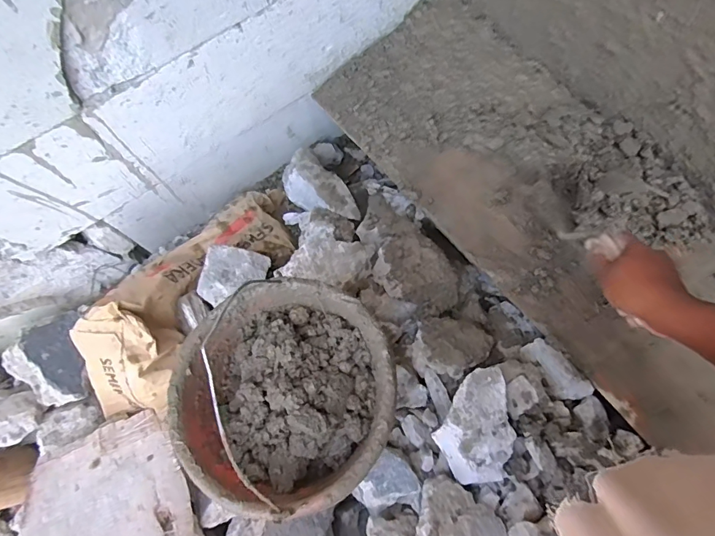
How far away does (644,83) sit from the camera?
60.2 cm

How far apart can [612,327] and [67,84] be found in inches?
30.84

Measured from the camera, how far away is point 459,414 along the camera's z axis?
524 millimetres

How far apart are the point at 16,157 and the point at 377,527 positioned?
0.657m

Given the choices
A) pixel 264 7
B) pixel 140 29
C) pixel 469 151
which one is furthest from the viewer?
pixel 469 151

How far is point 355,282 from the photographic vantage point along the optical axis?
696 mm

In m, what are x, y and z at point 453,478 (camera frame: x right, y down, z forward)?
(0.122, 0.266, 0.547)

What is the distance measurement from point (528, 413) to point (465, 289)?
0.221 m

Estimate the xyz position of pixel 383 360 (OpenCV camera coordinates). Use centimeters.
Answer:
(2.8, 9.9, 46.5)

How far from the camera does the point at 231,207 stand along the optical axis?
2.834ft

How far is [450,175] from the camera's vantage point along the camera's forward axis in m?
0.700

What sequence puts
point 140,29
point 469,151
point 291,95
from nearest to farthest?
point 140,29
point 469,151
point 291,95

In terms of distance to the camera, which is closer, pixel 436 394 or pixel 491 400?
pixel 491 400

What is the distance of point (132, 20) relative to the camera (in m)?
0.530

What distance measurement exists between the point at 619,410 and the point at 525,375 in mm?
121

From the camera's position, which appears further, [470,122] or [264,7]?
[470,122]

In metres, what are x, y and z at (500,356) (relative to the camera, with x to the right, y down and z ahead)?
(0.217, 0.133, 0.651)

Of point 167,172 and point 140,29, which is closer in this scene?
point 140,29

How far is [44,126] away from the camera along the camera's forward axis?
22.33 inches

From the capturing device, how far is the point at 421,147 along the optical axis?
71.2 cm

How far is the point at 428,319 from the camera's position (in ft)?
2.165

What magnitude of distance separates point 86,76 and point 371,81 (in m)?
0.432

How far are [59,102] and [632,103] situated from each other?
79.1 centimetres
